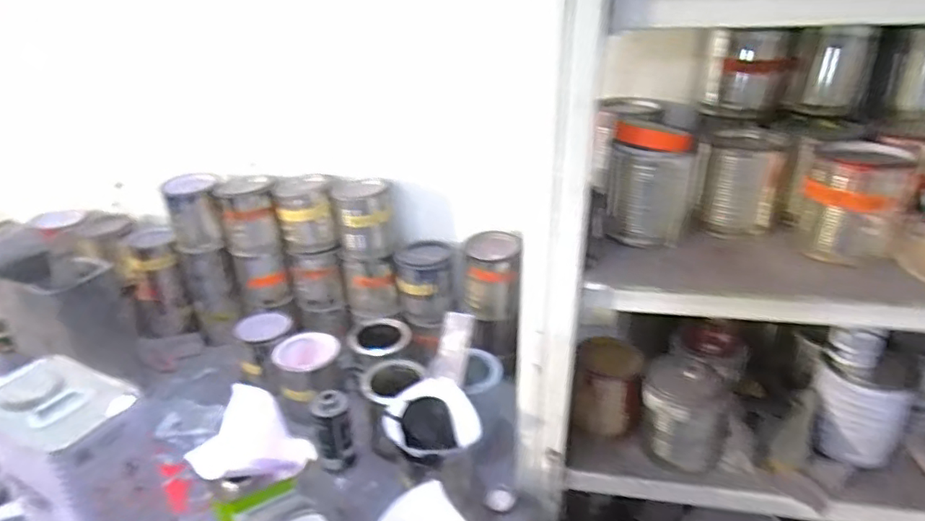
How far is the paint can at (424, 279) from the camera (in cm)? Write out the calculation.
Edges: (424, 240), (424, 328)
Physical size ≈ 15.5 cm
Apparent size = 328 - 240 = 88 px
Focal length ≈ 570 px
Depth = focal length * physical size / apparent size = 570 * 15.5 / 88 = 100.4 cm
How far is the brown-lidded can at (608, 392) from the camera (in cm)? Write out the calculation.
Edges: (607, 336), (607, 436)
Physical size ≈ 14.3 cm
Apparent size = 436 - 336 = 100 px
Depth = focal length * physical size / apparent size = 570 * 14.3 / 100 = 81.5 cm
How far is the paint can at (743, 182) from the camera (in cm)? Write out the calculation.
Edges: (743, 128), (743, 236)
Physical size ≈ 12.7 cm
Apparent size = 236 - 128 = 108 px
Depth = focal length * physical size / apparent size = 570 * 12.7 / 108 = 67.0 cm
